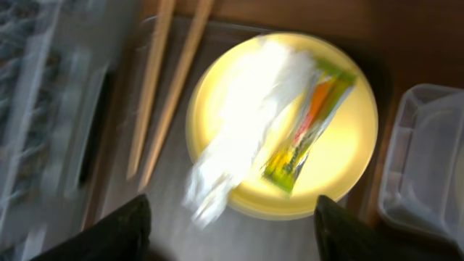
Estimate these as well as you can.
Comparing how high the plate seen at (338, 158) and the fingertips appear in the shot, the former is higher.
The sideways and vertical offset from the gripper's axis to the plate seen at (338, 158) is 4 inches right and 2 inches down.
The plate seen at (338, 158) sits 7 inches from the gripper's fingertips.
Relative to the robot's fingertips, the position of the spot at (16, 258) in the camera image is lower.
